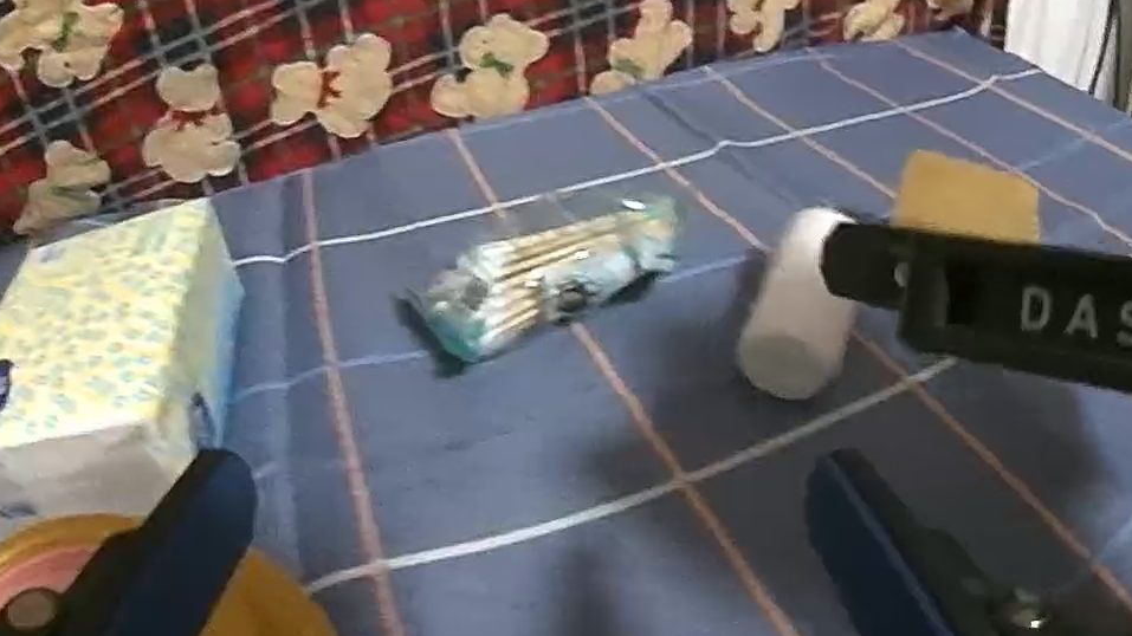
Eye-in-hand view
Question: In a swap of the tissue pack at pixel column 94, row 365 and the roll, is the tissue pack at pixel column 94, row 365's trip across the image toward the left or right?
Answer: Right

Question: In the camera image, is it false that the tissue pack at pixel column 94, row 365 isn't on the roll's right?
Answer: No

